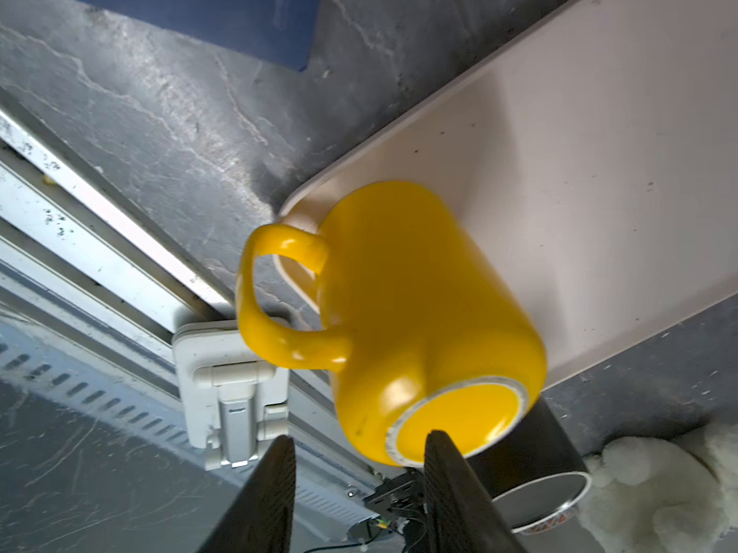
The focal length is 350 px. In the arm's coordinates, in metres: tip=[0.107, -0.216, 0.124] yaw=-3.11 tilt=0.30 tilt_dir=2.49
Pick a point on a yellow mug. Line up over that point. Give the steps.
Yellow mug: pixel (429, 346)
Going straight down, the gripper lands at: (339, 365)
Error right in the image ~ 0.026 m
Error up in the image ~ 0.011 m
Image right, in the arm's axes = (cos(yaw), sin(yaw)) = (cos(-3.11), sin(-3.11)) = (-1.000, -0.032)
Image up, in the arm's axes = (-sin(yaw), cos(yaw)) = (0.032, -1.000)
Move = error right * image right + error up * image up = 0.026 * (-1.000, -0.032) + 0.011 * (0.032, -1.000) = (-0.026, -0.012) m
Goal = tip + move = (0.107, -0.216) + (-0.026, -0.012) = (0.081, -0.228) m
Length of the move = sqrt((-0.026)**2 + (-0.012)**2) = 0.029 m
Lined up already (within 0.02 m)? 0.029 >= 0.02, so no
